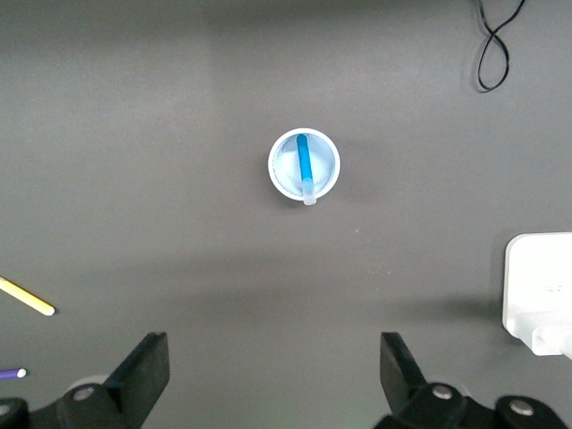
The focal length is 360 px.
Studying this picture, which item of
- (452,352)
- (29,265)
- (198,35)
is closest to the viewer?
(198,35)

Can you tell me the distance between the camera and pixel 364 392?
0.625 metres

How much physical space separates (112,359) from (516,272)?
70.1cm

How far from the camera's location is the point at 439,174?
0.540 metres

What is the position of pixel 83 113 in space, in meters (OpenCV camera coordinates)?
(-0.318, -0.159, 0.572)

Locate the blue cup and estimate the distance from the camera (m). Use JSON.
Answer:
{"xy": [280, 174], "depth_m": 0.507}

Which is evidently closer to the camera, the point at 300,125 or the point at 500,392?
the point at 300,125

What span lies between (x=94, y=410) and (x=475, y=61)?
583 mm

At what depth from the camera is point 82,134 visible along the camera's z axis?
57.8 centimetres

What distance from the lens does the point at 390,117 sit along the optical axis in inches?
20.88

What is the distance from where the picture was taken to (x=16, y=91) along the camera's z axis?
1.885 feet

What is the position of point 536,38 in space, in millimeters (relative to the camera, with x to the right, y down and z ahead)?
(346, -242, 492)

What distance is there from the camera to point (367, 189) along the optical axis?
1.820ft

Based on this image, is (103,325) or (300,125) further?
(103,325)

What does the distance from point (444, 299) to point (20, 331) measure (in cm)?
75.3

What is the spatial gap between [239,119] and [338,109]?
0.491 feet

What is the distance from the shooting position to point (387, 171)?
0.546m

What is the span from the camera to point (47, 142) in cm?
58.7
